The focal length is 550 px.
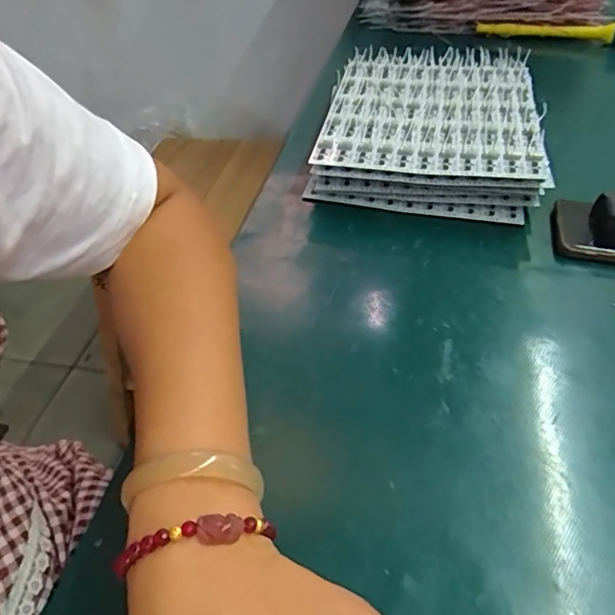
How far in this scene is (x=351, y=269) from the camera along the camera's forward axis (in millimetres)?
426

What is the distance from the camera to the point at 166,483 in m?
0.223

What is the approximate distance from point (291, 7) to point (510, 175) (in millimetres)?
1051

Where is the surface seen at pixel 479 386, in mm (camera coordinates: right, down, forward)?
(110, 50, 349)

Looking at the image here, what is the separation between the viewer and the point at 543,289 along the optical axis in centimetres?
41.8

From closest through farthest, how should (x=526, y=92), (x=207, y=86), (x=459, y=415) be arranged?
(x=459, y=415) < (x=526, y=92) < (x=207, y=86)

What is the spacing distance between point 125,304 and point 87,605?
5.69 inches

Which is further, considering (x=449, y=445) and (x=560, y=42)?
(x=560, y=42)

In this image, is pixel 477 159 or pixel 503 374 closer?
pixel 503 374

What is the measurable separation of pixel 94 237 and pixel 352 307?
0.621 feet

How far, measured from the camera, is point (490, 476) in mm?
304

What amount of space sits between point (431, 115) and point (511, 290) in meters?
0.208

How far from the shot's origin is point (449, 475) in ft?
0.998

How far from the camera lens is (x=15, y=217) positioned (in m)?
0.257

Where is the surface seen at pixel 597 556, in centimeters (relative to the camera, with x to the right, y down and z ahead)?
(14.6, 12.6, 27.5)

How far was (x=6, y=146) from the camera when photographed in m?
0.244

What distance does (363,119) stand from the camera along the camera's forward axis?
1.718 ft

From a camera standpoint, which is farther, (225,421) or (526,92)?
(526,92)

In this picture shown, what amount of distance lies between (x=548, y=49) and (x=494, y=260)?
1.582ft

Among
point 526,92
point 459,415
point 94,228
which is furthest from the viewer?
point 526,92

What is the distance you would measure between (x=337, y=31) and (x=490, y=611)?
1217 millimetres

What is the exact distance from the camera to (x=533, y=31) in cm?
76.4

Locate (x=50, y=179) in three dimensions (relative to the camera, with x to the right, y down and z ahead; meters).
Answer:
(-0.124, -0.062, 0.264)
